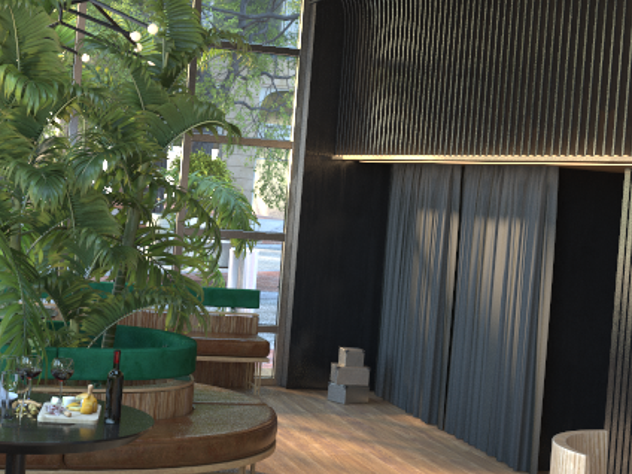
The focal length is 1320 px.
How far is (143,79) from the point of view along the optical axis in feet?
24.8

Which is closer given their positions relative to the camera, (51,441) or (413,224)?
(51,441)

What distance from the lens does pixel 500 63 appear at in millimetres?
8347

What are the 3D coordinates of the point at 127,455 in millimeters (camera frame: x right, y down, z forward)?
(-919, 1065, 6514)

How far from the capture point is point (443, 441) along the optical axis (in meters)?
9.62

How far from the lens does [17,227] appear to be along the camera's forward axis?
745 centimetres

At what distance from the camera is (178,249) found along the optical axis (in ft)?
37.3

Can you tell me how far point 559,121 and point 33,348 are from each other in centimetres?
319

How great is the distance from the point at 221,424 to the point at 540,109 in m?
2.61

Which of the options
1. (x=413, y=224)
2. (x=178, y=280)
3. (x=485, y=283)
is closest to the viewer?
(x=178, y=280)

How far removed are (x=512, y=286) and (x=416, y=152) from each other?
52.1 inches

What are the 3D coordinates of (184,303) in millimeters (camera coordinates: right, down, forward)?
(-735, 368, 7416)

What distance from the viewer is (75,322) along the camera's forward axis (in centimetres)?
750

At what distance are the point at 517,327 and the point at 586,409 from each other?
720 millimetres

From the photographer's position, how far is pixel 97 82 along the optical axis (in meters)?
11.1

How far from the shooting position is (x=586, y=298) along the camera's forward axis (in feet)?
29.1

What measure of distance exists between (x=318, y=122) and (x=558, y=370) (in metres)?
3.62

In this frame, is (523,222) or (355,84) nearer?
(523,222)

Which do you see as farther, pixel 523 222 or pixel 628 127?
pixel 523 222

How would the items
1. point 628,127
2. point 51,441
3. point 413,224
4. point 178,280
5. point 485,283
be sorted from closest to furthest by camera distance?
point 51,441, point 628,127, point 178,280, point 485,283, point 413,224

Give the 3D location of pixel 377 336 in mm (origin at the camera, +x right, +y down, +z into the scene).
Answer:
(552, 876, 11760)

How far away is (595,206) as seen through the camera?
8856mm

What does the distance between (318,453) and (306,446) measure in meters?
0.24
